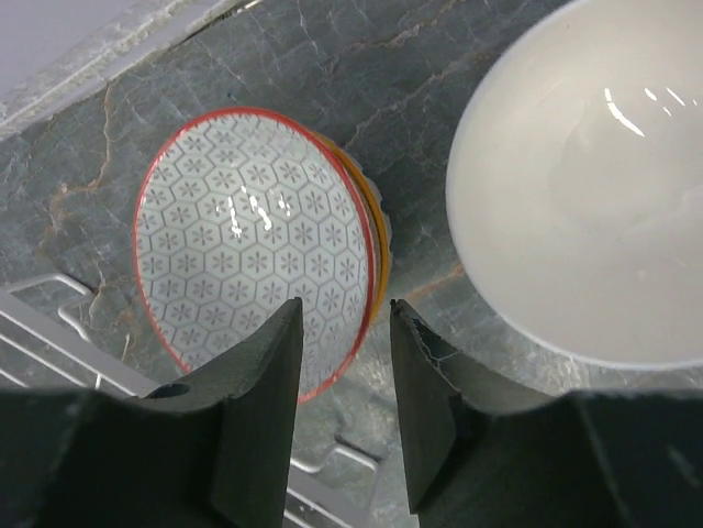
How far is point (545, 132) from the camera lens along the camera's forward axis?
0.162 m

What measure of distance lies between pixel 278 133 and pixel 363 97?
0.230 ft

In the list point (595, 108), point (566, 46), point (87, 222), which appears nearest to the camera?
point (566, 46)

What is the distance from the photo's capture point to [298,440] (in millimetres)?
271

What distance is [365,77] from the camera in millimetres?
205

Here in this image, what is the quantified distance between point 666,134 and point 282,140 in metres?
0.135

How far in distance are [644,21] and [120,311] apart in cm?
30.9

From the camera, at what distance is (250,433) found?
6.9 cm

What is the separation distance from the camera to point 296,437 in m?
0.271

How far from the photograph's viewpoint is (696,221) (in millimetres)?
139

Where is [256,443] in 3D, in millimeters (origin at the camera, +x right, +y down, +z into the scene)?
(-16, 30, 72)

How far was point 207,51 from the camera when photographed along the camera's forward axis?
22.5 centimetres

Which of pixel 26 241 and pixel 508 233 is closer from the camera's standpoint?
pixel 508 233

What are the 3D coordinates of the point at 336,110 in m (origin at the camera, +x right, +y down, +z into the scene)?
(-0.007, -0.077, 0.213)

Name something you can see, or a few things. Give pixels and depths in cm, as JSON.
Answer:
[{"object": "plain white glazed bowl", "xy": [593, 187], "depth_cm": 16.2}]

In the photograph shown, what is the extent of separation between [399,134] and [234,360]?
0.491 feet

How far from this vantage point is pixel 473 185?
0.148m
